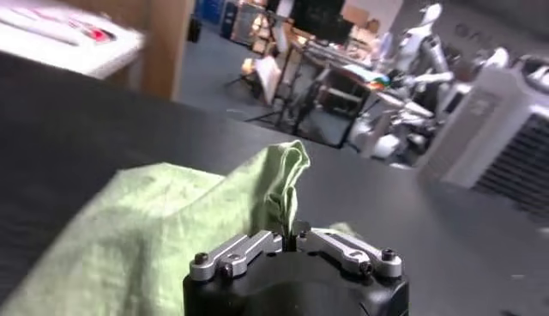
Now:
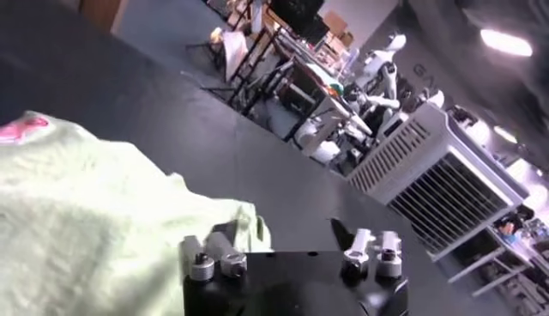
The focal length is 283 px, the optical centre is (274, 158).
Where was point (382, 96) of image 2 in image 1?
[429, 73]
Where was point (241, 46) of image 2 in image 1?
[273, 69]
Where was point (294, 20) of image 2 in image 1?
[318, 28]
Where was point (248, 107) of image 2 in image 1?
[296, 125]
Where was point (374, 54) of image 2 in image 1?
[409, 33]
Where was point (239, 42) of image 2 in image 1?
[271, 65]
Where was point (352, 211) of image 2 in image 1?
[445, 207]
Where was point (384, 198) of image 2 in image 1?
[467, 181]
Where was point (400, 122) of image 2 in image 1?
[461, 95]
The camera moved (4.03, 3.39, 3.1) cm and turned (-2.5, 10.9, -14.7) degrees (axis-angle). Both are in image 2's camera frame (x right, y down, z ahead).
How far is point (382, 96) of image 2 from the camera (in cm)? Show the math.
In image 1: (429, 73)
Lens distortion: small
With the camera's turn undone = (429, 73) rotated by (2.5, -10.9, 14.7) degrees = (383, 100)
Shift in y = 100 - 96 = 4 px, too small to triangulate
Depth by eye ≈ 282.1 cm
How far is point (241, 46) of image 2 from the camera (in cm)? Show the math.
In image 1: (273, 69)
Lens distortion: small
With the camera's turn undone = (273, 69) rotated by (2.5, -10.9, 14.7) degrees = (244, 50)
Shift in y = 50 - 46 = 4 px, too small to triangulate
Depth by eye ≈ 324.3 cm
